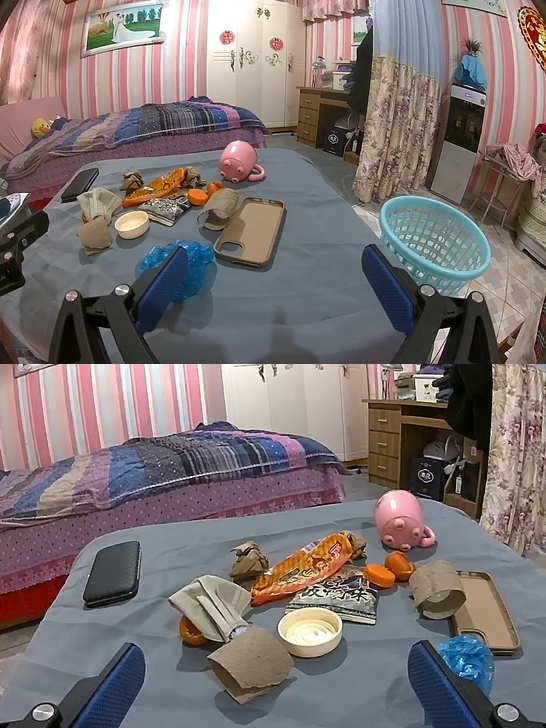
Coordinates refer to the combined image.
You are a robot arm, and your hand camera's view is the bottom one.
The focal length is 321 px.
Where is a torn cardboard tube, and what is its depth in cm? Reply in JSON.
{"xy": [250, 663], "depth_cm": 24.7}
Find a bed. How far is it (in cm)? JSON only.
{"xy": [129, 486], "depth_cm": 111.2}
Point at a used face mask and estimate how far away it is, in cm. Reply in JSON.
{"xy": [212, 607], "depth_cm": 30.1}
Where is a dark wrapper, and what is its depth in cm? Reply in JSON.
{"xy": [337, 598], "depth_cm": 33.9}
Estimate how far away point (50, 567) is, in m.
1.024
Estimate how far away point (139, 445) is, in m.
2.074
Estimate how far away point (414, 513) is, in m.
0.432
